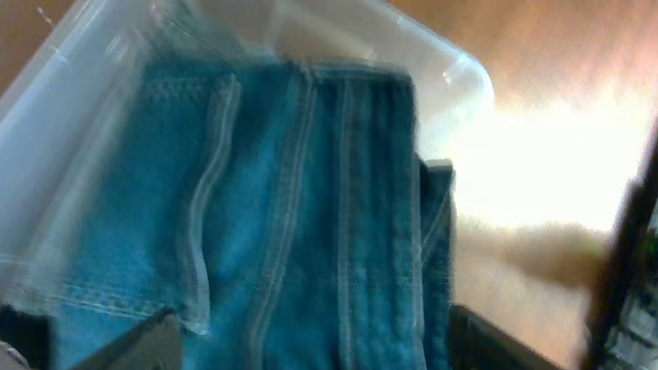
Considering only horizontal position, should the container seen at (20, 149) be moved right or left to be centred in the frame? right
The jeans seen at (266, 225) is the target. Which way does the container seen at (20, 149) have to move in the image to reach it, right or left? right
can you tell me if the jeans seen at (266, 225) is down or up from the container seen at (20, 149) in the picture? down
